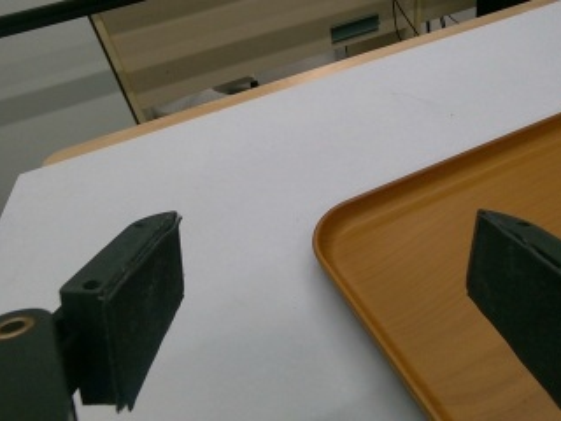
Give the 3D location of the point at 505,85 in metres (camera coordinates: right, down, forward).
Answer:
(0.195, -0.109, 0.326)

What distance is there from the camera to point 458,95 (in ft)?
1.07

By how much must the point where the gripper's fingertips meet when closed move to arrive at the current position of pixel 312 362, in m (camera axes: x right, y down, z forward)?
(0.003, 0.056, 0.046)

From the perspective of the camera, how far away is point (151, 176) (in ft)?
1.04

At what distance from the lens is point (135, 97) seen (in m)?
1.29

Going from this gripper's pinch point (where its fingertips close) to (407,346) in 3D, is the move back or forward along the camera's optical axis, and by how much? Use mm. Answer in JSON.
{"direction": "forward", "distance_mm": 40}

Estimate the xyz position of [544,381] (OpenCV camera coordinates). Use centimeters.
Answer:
(5.3, 3.4, 7.5)

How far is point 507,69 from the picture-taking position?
0.35m

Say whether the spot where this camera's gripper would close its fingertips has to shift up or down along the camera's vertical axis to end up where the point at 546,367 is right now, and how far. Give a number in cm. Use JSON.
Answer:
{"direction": "down", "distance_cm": 2.4}

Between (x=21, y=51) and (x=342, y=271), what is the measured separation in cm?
129.9

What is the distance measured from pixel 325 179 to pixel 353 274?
0.304 feet

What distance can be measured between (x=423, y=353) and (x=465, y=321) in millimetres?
24

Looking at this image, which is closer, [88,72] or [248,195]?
[248,195]

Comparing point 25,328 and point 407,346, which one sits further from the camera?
point 407,346

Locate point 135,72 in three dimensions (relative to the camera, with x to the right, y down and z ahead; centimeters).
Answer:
(-47.9, -45.6, 126.1)

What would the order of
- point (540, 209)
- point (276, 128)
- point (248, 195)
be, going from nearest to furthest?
point (540, 209)
point (248, 195)
point (276, 128)

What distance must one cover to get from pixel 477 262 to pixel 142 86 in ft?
4.50

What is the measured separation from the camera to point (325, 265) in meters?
0.18

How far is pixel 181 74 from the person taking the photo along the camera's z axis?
1313 millimetres

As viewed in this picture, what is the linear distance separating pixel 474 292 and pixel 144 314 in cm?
8.2

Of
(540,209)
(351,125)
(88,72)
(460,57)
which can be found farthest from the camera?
(88,72)

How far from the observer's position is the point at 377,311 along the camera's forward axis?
0.557 feet

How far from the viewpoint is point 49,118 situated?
3.985 ft

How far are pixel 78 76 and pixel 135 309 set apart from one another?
1337mm

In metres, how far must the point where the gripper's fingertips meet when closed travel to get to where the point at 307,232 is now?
0.11

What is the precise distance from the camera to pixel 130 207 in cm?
28.5

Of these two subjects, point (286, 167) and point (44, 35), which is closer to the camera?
point (286, 167)
